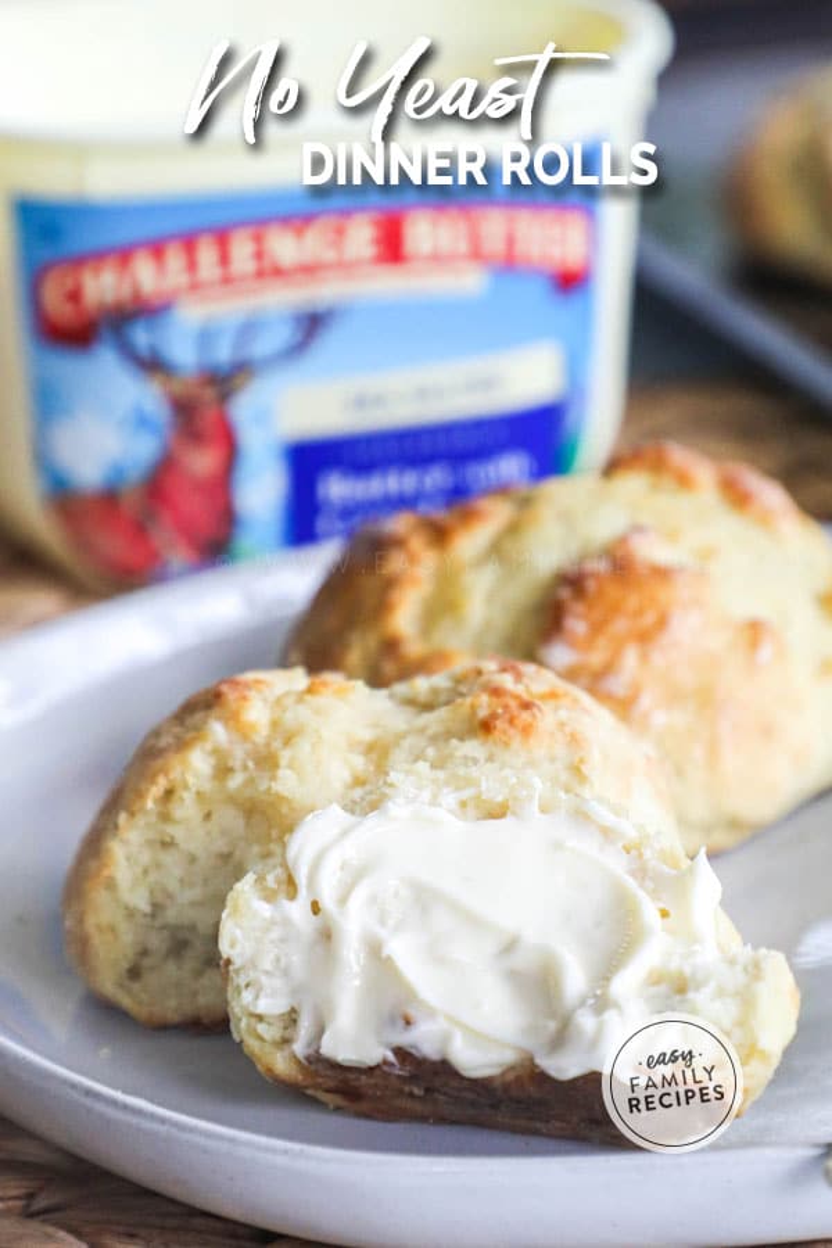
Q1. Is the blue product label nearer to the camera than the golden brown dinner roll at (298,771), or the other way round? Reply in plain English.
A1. The golden brown dinner roll is in front.

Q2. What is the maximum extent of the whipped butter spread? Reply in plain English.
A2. Around 2.1 inches, longest side.

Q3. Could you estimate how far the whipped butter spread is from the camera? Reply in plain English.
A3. 11.6 inches, roughly.

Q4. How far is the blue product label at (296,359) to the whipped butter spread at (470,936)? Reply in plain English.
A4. Approximately 6.7 inches.

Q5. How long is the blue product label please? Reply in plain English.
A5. About 3.7 inches, I think.

